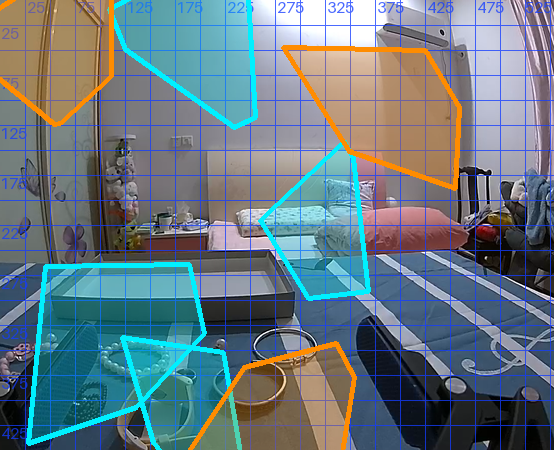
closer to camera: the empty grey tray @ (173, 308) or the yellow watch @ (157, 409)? The yellow watch.
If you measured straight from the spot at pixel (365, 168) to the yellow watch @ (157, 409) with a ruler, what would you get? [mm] Approx. 2515mm.
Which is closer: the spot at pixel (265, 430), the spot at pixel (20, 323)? The spot at pixel (265, 430).
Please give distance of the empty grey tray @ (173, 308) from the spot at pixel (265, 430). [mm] Approx. 203mm.
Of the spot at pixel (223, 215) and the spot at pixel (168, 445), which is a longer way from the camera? The spot at pixel (223, 215).
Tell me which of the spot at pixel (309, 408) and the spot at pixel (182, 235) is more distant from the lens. The spot at pixel (182, 235).
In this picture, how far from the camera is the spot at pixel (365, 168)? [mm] Approx. 2500mm.
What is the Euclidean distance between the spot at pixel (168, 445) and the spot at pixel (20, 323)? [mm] Approx. 305mm.
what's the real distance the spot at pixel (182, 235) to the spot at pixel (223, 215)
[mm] Approx. 408mm.
